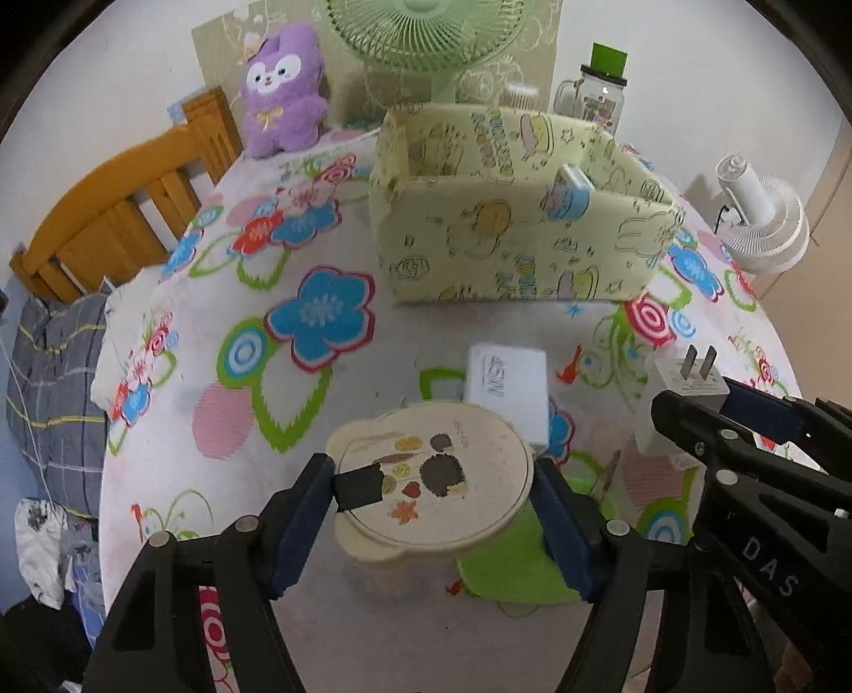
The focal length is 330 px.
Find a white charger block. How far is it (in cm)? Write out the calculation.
Position in the image: (508, 381)
Endpoints: (464, 391), (549, 400)
Span in pixels = √((549 − 464)² + (400 − 391)²) = 85 px
Physical span ≈ 4.6 cm
Depth = focal length × physical span ÷ span in pixels = 330 × 4.6 ÷ 85 = 17.9 cm
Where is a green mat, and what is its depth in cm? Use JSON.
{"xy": [510, 571], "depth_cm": 14.1}
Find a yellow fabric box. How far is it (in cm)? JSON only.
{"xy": [510, 250], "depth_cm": 17.8}
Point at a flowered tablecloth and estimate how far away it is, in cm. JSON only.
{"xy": [176, 404], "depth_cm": 19.4}
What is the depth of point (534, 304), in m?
0.23
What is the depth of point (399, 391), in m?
0.20
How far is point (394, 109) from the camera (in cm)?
20.6
